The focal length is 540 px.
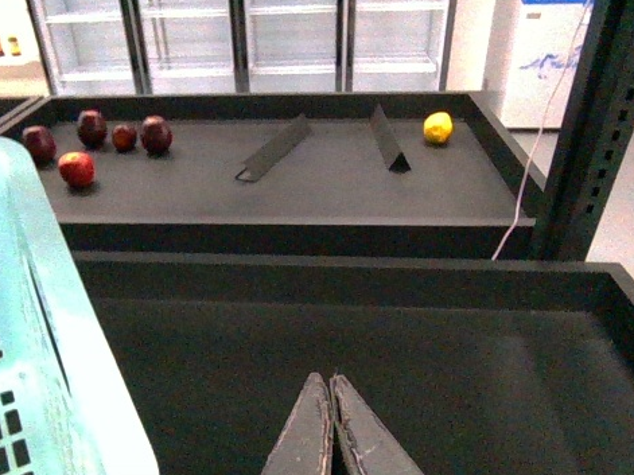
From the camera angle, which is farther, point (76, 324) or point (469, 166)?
point (469, 166)

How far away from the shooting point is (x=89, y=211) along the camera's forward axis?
1007 millimetres

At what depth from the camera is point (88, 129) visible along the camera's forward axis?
4.184 feet

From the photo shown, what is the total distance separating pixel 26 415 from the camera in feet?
1.22

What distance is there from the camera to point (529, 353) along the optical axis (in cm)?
70.5

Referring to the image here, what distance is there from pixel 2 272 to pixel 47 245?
14.2cm

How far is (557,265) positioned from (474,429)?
0.954 ft

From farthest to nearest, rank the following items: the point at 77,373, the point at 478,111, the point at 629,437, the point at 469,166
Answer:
the point at 478,111 → the point at 469,166 → the point at 629,437 → the point at 77,373

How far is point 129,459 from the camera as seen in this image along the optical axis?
0.571ft

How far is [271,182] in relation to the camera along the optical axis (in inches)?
44.21

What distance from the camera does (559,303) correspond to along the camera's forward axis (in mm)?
773

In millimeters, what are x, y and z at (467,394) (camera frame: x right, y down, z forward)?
(180, 189, 642)

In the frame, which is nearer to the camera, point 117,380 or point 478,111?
point 117,380

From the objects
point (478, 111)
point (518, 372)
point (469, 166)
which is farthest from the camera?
point (478, 111)

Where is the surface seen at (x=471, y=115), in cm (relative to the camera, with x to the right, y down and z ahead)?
(38.7, -30.6, 139.5)

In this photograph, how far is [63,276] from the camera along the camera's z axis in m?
0.24

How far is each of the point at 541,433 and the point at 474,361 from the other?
12.4 cm

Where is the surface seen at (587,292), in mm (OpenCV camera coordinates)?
(376, 78, 763)

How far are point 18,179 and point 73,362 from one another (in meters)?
0.15

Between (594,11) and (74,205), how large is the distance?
0.90 metres

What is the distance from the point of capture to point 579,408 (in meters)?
0.62

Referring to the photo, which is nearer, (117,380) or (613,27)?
(117,380)

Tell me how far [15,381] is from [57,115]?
48.08 inches
